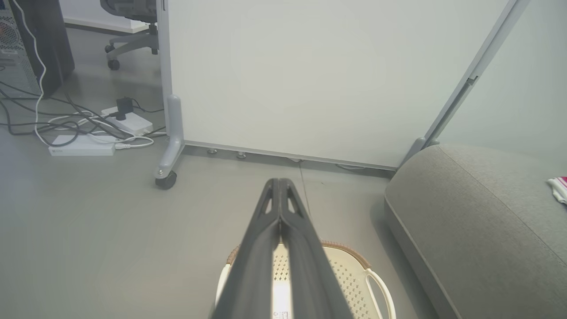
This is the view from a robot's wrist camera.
[request] I need to know which of the surface at (x=510, y=258) and the surface at (x=75, y=71) is farther from the camera.
[reply] The surface at (x=75, y=71).
[request] whats closer to the camera the surface at (x=50, y=28) or the surface at (x=78, y=236)
[reply] The surface at (x=78, y=236).
[request] between the surface at (x=472, y=19) and the surface at (x=517, y=139) which is further from camera
[reply] The surface at (x=517, y=139).
[request] How far away does the surface at (x=148, y=69) sit from the point where this was shot?
[reply] 138.8cm.
